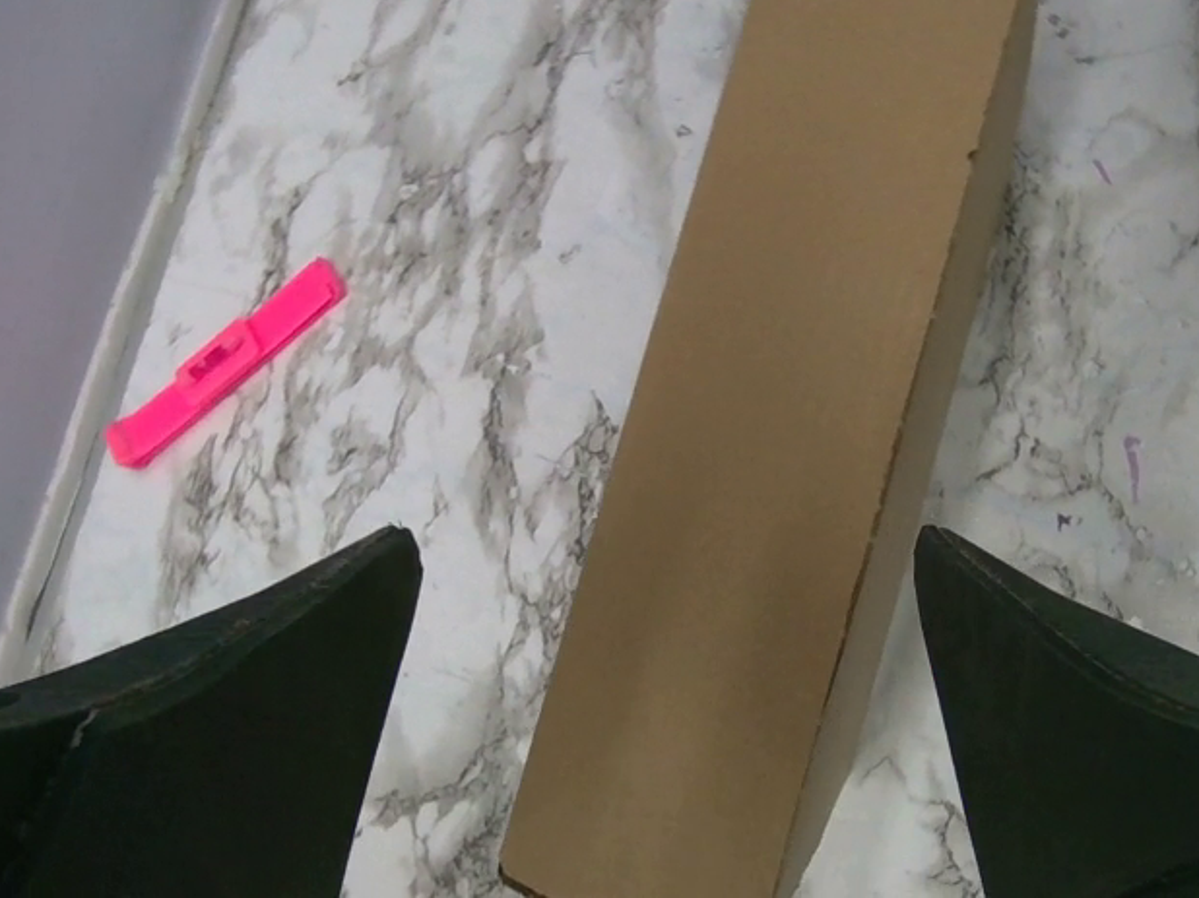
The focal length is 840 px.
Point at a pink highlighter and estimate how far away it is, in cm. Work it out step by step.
Position in the image: (259, 334)
Opposite edges: (113, 457), (334, 270)
Apparent size = √((334 - 113)² + (457 - 270)²) = 289 px
Physical size ≈ 16.1 cm
Depth = focal length · physical size / apparent size = 840 · 16.1 / 289 = 46.8 cm
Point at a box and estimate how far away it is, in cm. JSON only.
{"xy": [693, 747], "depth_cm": 17.3}
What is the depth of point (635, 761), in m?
0.18
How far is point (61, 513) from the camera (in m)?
0.47
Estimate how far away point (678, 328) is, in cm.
18.5
